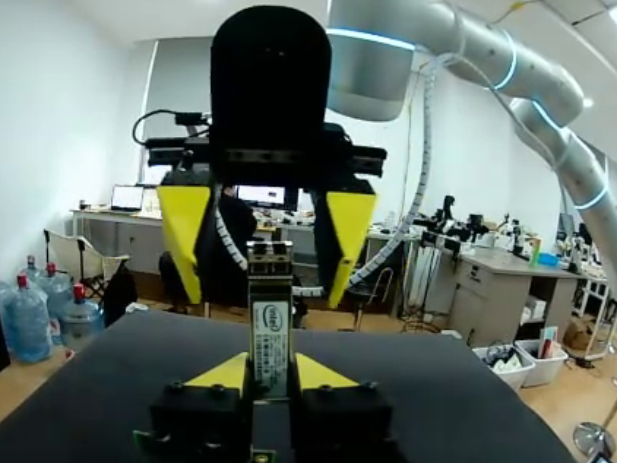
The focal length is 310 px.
Estimate depth: the optical module seen at <271, 323>. Report lengths in m.
Answer:
0.1
If I'm looking through this camera, how far away is the point at <94, 319>, in m?
Answer:
1.2
Of the two, the point at <28, 384> and the point at <111, 29>, which is closest to the camera?
Answer:
point at <28, 384>
Let me know the depth of the point at <163, 18>. Report lengths in m.
Answer:
2.1
how far the point at <111, 29> from the point at <205, 105>
Report lengths in m.
Answer:
1.3
depth from camera for the point at <437, 285>
Report lengths in m.
Answer:
2.2
For this image, determine the depth of the point at <496, 127>. Report lengths in m.
Answer:
2.9
